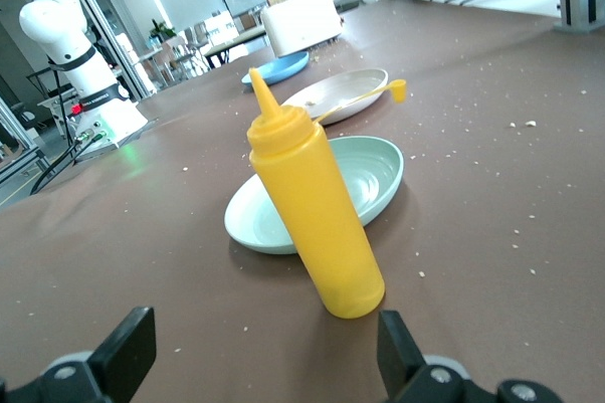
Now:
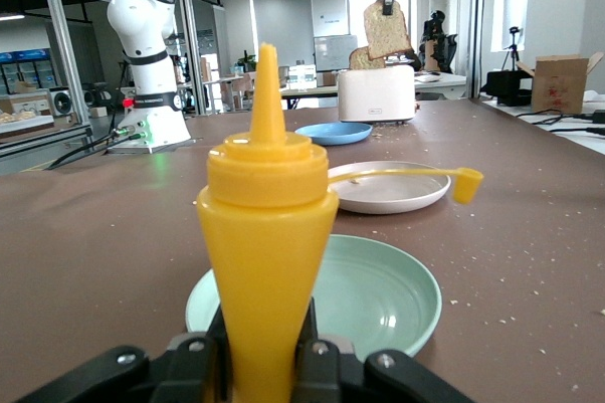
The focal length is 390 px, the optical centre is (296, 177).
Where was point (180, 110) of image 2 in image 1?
[128, 98]
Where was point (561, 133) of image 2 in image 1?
[469, 2]
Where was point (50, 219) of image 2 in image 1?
[68, 227]
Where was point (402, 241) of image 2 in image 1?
[364, 133]
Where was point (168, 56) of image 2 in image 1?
[96, 51]
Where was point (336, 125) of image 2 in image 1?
[275, 62]
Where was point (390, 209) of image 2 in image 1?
[347, 113]
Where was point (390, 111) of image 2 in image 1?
[319, 32]
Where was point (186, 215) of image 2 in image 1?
[184, 180]
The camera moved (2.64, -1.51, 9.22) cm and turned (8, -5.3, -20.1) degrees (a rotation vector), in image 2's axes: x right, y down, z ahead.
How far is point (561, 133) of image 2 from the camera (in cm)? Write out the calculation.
In image 1: (469, 2)
Lens distortion: small
With the camera's turn undone = (469, 2) rotated by (-8, 5.3, 20.1) degrees = (547, 131)
Shift in x = 547 - 561 = -14 px
Pixels from centre = 547 - 296 = 251 px
Depth = (focal length * move right - pixels from centre * move ahead) / shift = (390 * 2.64 - 251 * 9.22) / (-14) = (1029.6 - 2314.22) / (-14) = -1284.62 / (-14) = 91.8 cm
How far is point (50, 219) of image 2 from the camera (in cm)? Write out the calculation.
In image 1: (68, 227)
Lens distortion: small
With the camera's turn undone = (68, 227) rotated by (-8, 5.3, 20.1) degrees = (99, 205)
Shift in x = 99 - 50 = 49 px
Pixels from centre = 99 - 296 = -197 px
Depth = (focal length * move right - pixels from centre * move ahead) / shift = (390 * 2.64 - (-197) * 9.22) / 49 = (1029.6 - (-1816.34)) / 49 = 2845.94 / 49 = 58.1 cm
